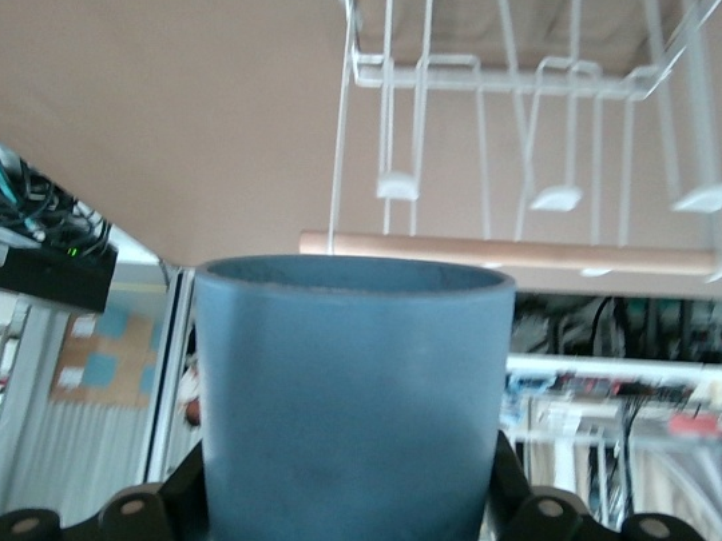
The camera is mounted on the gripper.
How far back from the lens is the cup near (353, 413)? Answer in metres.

0.091

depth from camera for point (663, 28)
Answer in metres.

0.338

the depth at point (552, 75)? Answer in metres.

0.391

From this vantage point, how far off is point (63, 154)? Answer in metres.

0.597

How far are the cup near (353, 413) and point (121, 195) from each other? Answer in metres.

0.692

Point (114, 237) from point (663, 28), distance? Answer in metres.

0.847

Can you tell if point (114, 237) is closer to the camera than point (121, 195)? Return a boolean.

False

